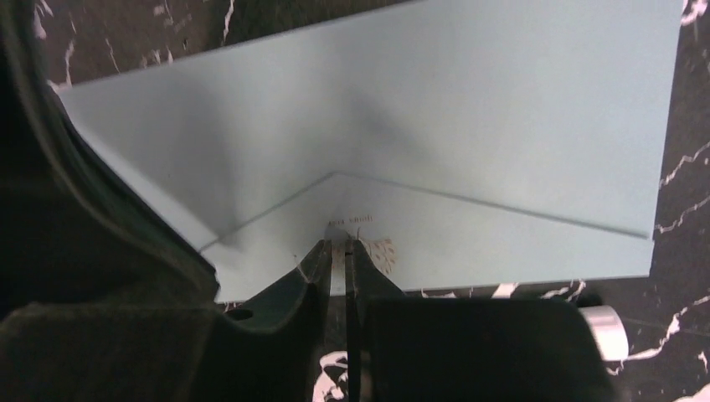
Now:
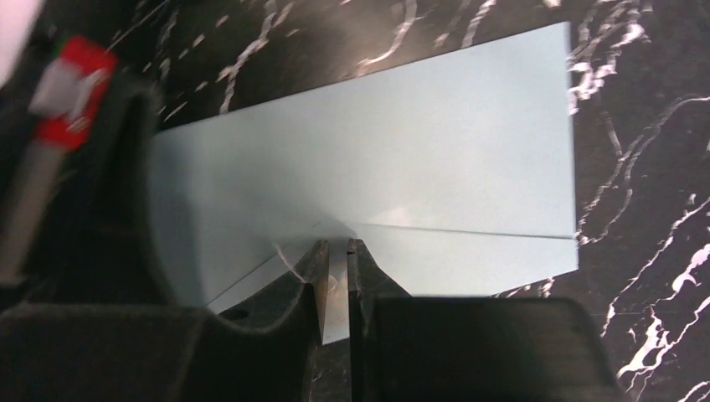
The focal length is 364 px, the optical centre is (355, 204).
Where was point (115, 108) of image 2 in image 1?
moved
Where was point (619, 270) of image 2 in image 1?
[693, 275]
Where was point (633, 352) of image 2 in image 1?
[702, 383]
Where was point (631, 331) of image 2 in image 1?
[701, 356]
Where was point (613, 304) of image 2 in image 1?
[678, 316]
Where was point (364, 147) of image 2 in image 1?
[368, 75]
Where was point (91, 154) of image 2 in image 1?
moved
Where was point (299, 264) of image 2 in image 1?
on the gripper
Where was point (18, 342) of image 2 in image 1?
on the gripper
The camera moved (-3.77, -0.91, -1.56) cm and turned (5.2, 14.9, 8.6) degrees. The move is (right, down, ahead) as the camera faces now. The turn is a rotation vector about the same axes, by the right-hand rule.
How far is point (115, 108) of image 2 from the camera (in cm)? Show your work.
Same point in image 1: it moved, so can't triangulate
Depth by eye ≈ 7.5 cm
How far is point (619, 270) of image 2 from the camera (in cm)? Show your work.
Same point in image 1: (693, 275)
Lens distortion: small
With the camera's turn undone = (693, 275) rotated by (-5.2, -14.9, -8.6) degrees = (559, 257)
Parallax in x = 559 - 619 = -60 px
Pixels from centre = 559 - 355 = 204 px
Depth = (focal length · move right - pixels from centre · move ahead) / parallax = (364 · (-3.77) - 204 · (-1.56)) / (-60) = (-1372.28 - (-318.24)) / (-60) = -1054.04 / (-60) = 17.6 cm
